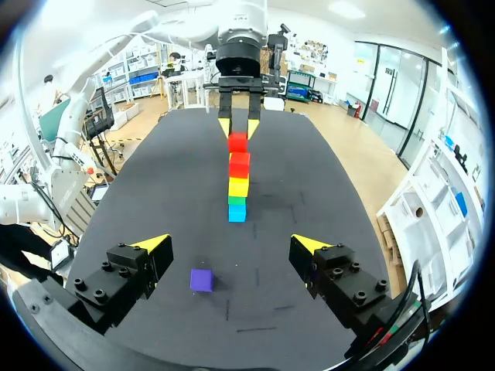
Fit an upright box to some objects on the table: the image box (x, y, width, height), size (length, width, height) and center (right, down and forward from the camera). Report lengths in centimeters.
1. blue cube: [229, 205, 18, 18], [3.2, 1.7, 3.1], [-1.8, 5.4, 29.7] cm

